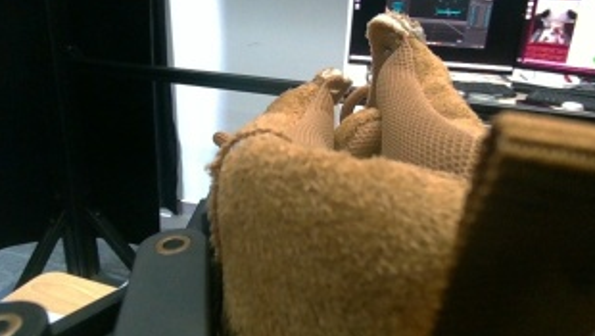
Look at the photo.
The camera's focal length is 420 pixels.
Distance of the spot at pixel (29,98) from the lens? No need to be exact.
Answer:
The camera sees the spot at pixel (29,98) at a depth of 126 centimetres.
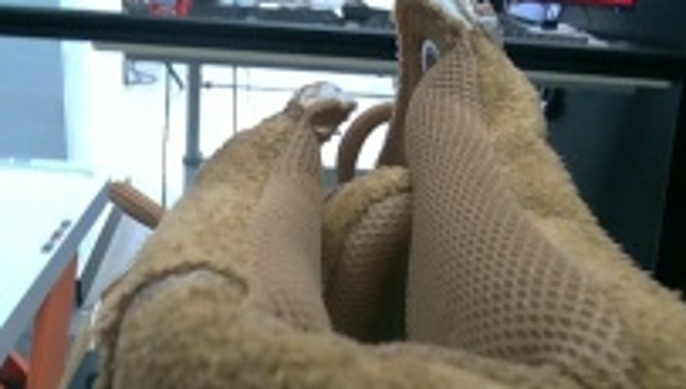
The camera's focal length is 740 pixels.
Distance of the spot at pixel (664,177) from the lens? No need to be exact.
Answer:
The camera sees the spot at pixel (664,177) at a depth of 146 centimetres.
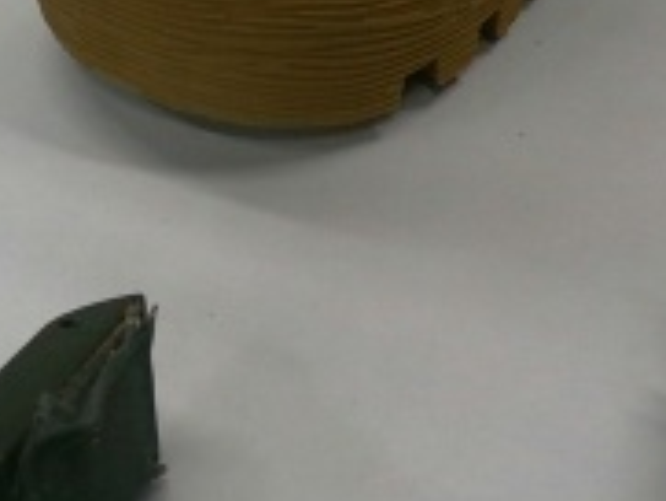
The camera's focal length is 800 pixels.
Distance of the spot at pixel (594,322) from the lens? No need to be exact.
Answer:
The camera sees the spot at pixel (594,322) at a depth of 12 centimetres.
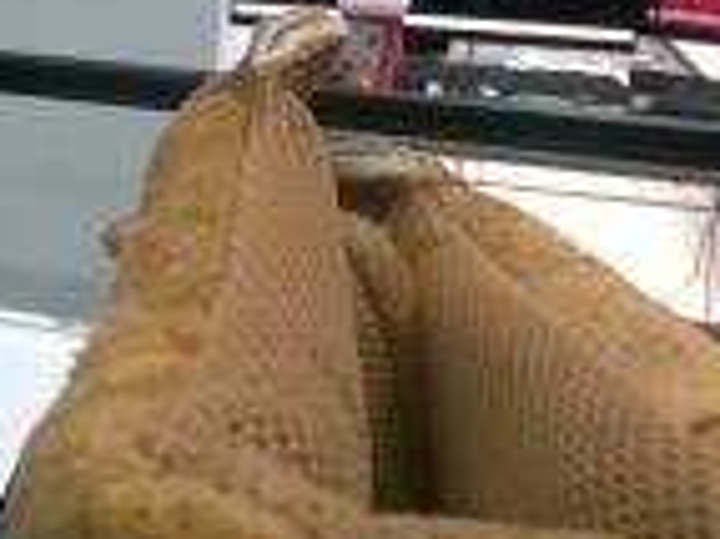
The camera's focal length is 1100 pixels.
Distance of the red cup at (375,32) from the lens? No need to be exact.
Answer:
The camera sees the red cup at (375,32) at a depth of 132 centimetres.
